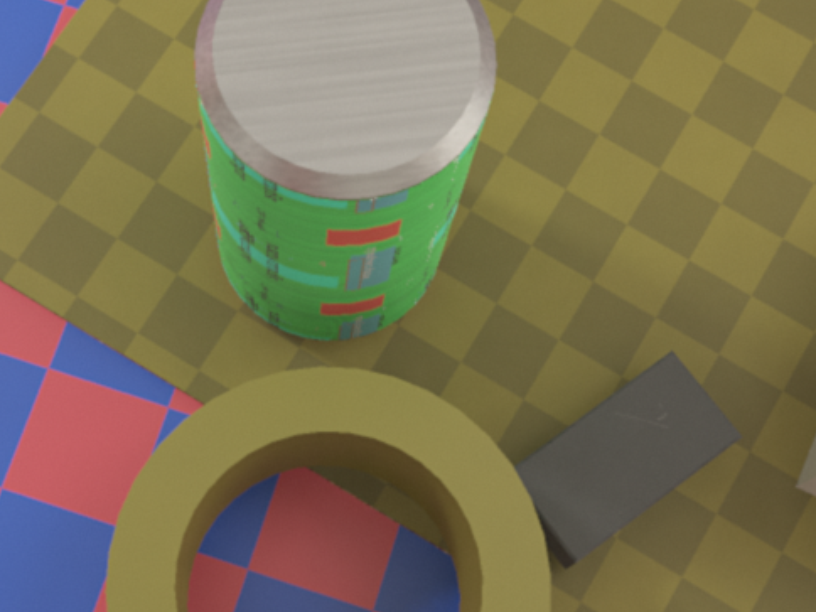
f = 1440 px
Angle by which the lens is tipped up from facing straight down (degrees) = 17
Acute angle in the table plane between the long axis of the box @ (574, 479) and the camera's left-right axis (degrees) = 37
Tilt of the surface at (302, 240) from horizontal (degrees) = 90
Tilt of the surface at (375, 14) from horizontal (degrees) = 0
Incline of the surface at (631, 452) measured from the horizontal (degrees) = 0
